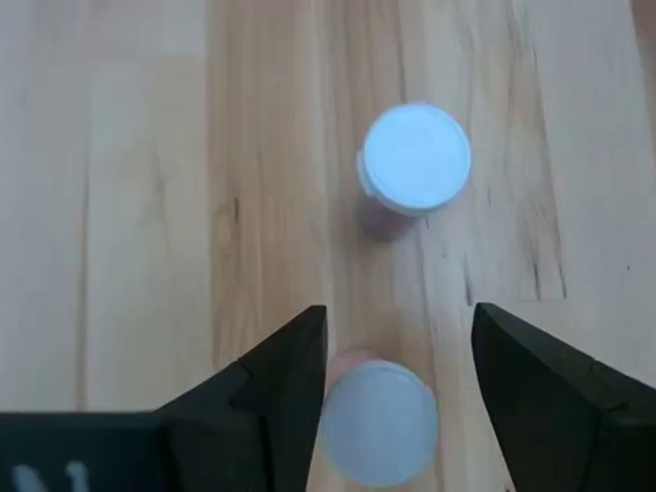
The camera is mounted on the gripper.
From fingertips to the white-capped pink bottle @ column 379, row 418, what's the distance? Close to 0.023m.
